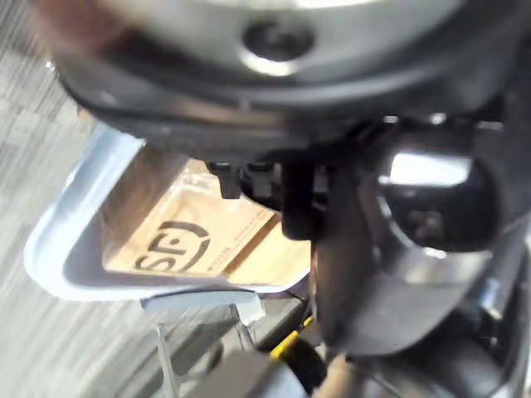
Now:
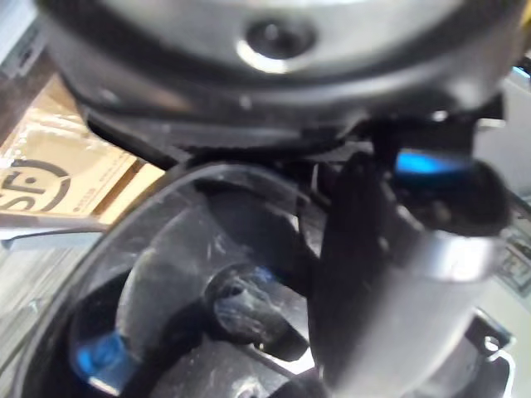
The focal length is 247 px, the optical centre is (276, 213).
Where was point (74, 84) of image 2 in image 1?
on the gripper
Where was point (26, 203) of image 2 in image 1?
[167, 263]
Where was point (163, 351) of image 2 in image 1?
out of view
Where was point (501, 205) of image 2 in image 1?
on the gripper
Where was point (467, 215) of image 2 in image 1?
on the gripper
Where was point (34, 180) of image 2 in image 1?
[177, 241]
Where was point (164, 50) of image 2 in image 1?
on the gripper
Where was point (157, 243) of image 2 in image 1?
out of view
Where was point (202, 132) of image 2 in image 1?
on the gripper
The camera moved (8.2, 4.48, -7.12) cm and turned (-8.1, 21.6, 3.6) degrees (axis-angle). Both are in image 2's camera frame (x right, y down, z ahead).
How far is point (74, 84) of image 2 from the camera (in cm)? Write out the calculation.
Same point in image 1: it moves with the camera, so can't triangulate
Depth: about 5.2 cm
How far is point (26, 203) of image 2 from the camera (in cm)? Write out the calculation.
Same point in image 1: (167, 263)
Lens distortion: small
Without the rotation = (167, 263) rotated by (8.1, -21.6, -3.6) degrees = (34, 248)
Parallax in y = 248 - 203 = 45 px
Pixels from centre = 248 - 213 = 35 px
Depth = (focal length * move down - pixels from centre * move ahead) / parallax = (247 * 4.48 - 35 * (-7.12)) / 45 = (1106.56 - (-249.2)) / 45 = 1355.76 / 45 = 30.1 cm
